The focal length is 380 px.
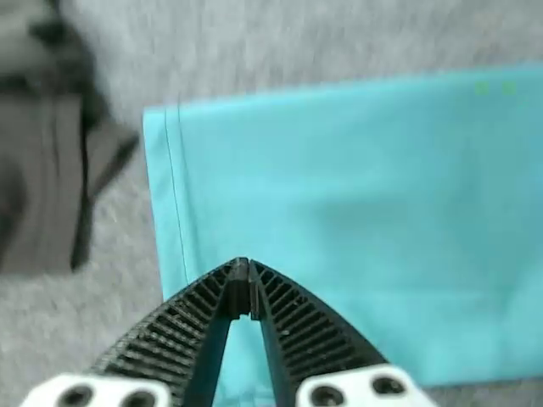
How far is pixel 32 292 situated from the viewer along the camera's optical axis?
0.19 m

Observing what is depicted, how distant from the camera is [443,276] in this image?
7.30 inches

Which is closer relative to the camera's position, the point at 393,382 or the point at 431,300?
the point at 393,382

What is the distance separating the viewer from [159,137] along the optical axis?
19.4 centimetres

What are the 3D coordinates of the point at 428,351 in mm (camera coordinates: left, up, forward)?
(-78, -71, 183)

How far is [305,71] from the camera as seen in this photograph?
192 millimetres

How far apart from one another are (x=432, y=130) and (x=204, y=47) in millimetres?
120

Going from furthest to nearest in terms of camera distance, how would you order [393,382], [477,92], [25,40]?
1. [477,92]
2. [25,40]
3. [393,382]

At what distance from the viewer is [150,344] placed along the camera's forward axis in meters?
0.09

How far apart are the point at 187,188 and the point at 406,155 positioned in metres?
0.11

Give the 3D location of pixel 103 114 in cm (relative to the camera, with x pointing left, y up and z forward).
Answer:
(8.0, 4.3, 19.5)

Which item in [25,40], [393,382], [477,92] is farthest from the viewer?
[477,92]

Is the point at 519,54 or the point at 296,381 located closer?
the point at 296,381

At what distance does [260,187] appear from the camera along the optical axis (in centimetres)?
19.0

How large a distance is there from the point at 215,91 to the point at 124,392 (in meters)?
0.15

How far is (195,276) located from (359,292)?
80 mm

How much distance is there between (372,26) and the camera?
0.19 meters

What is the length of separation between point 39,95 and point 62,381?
14.8 centimetres

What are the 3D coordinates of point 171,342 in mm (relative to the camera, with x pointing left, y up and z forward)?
(21, -32, 88)

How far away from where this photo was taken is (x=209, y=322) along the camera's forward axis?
9.5cm

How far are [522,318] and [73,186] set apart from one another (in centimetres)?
22.3

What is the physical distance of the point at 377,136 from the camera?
189 millimetres

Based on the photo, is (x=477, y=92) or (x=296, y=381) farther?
(x=477, y=92)
